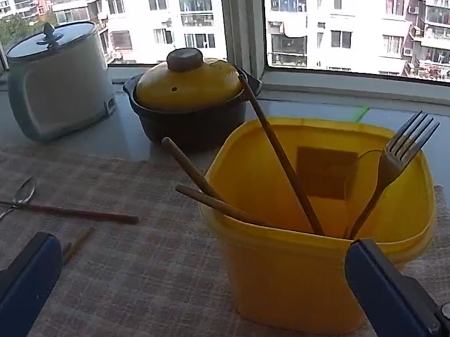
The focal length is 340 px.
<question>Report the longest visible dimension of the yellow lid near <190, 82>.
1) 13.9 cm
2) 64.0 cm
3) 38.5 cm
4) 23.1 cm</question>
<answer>1)</answer>
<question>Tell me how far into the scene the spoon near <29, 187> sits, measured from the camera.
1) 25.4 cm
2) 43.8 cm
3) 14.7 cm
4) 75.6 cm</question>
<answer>2)</answer>
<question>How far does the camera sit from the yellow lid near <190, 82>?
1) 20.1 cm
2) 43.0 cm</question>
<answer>2)</answer>
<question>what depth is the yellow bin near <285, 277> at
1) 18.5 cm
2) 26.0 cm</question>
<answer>1)</answer>
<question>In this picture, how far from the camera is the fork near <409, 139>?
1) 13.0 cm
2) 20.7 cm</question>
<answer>2)</answer>
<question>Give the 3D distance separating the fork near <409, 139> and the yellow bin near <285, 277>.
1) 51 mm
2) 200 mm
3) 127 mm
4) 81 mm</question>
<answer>3)</answer>
